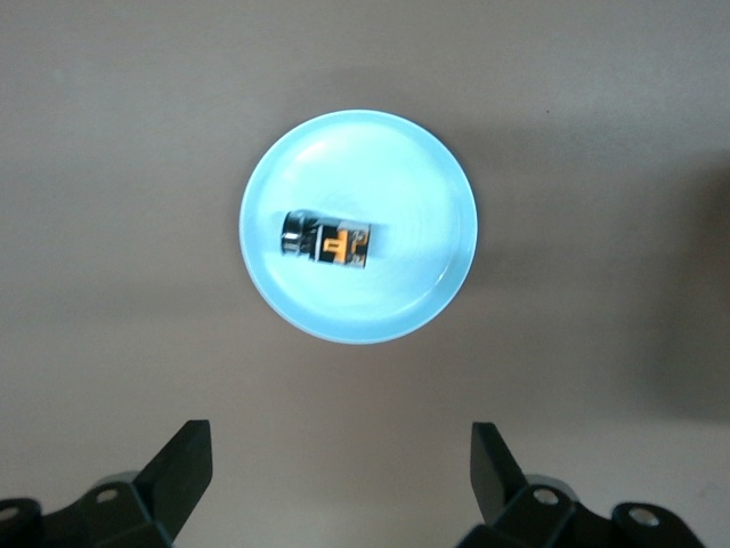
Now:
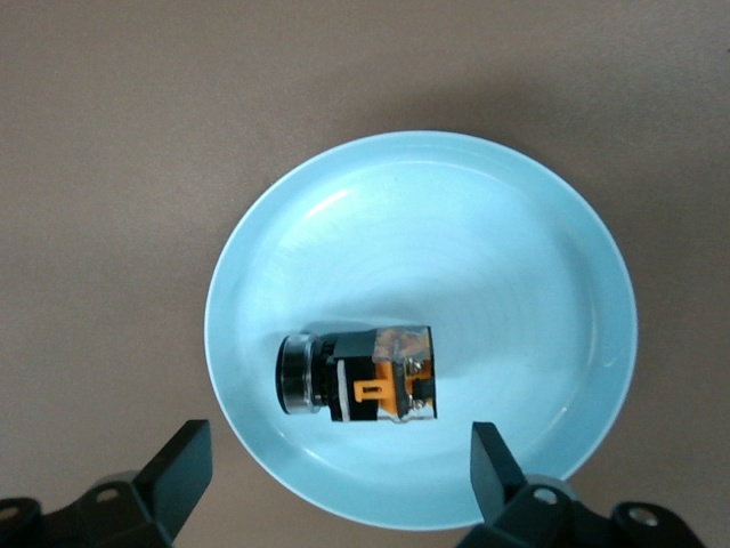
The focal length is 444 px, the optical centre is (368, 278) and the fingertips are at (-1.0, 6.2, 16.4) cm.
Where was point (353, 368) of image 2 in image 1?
[326, 231]
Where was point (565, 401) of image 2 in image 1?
[440, 274]
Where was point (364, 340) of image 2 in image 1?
[334, 220]
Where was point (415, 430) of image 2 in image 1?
[351, 273]
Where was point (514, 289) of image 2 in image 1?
[420, 212]
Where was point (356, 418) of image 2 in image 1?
[322, 259]
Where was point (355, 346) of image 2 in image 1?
[328, 222]
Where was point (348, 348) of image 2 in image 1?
[325, 222]
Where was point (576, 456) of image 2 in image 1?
[439, 303]
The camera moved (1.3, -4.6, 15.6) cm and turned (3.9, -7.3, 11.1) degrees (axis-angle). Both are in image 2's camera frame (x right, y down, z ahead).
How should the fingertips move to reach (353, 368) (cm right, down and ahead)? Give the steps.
In image 1: (326, 231)
Lens distortion: small
Without the rotation = (326, 231) rotated by (-3.9, 7.3, -11.1) degrees = (377, 265)
Disparity in y = 265 − 368 = -103 px
Pixels from centre = 265 − 278 = -13 px
Depth = (focal length × move down − pixels from centre × move ahead) ÷ disparity = (444 × (-4.6) − (-13) × 15.6) ÷ (-103) = (-2042.4 − (-202.8)) ÷ (-103) = -1839.6 ÷ (-103) = 17.9 cm
Right of the camera = (x − centre x) × depth ÷ focal length = (353 − 368) × 17.9 ÷ 444 = -0.6 cm
Down from the camera = (y − centre y) × depth ÷ focal length = (368 − 278) × 17.9 ÷ 444 = 3.6 cm
From the fingertips = (right, down, depth) − fingertips = (-0.6, 3.6, 17.9) − (-1.0, 6.2, 16.4) = (0.4, -2.6, 1.5) cm
Would the fingertips close on that exact spot? no
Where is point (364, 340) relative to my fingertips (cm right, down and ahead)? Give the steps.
In image 1: (334, 220)
Lens distortion: small
Without the rotation = (334, 220) rotated by (-3.9, 7.3, -11.1) degrees = (383, 253)
Disparity in y = 253 − 340 = -87 px
Pixels from centre = 253 − 278 = -25 px
Depth = (focal length × move down − pixels from centre × move ahead) ÷ disparity = (444 × (-4.6) − (-25) × 15.6) ÷ (-87) = (-2042.4 − (-390)) ÷ (-87) = -1652.4 ÷ (-87) = 19.0 cm
Right of the camera = (x − centre x) × depth ÷ focal length = (364 − 368) × 19.0 ÷ 444 = -0.2 cm
Down from the camera = (y − centre y) × depth ÷ focal length = (340 − 278) × 19.0 ÷ 444 = 2.7 cm
From the fingertips = (right, down, depth) − fingertips = (-0.2, 2.7, 19.0) − (-1.0, 6.2, 16.4) = (0.8, -3.5, 2.6) cm
Would the fingertips close on that exact spot? no
